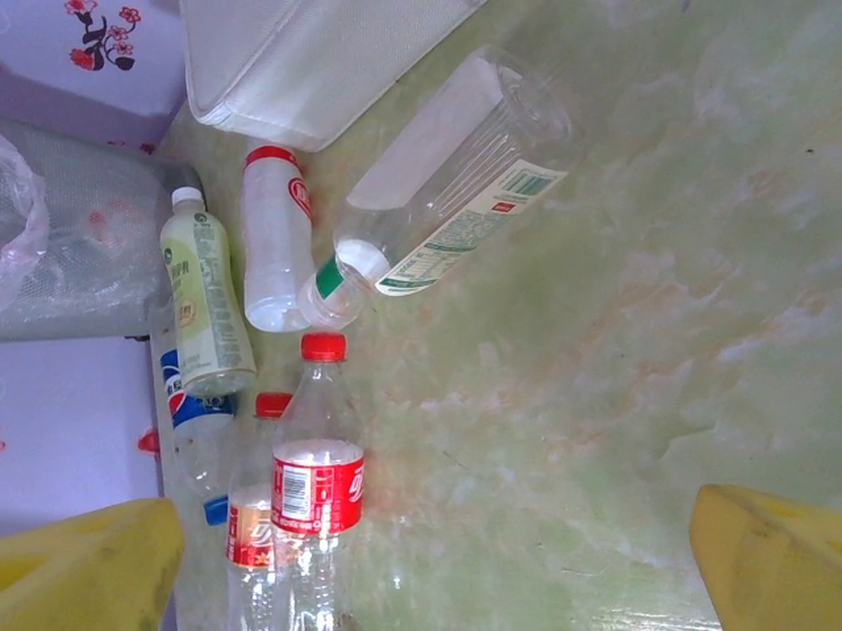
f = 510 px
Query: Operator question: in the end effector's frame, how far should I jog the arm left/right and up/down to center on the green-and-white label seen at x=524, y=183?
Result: Shift 4.2 centimetres right and 3.1 centimetres up.
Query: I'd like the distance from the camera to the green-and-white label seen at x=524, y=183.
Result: It's 22.7 centimetres away.
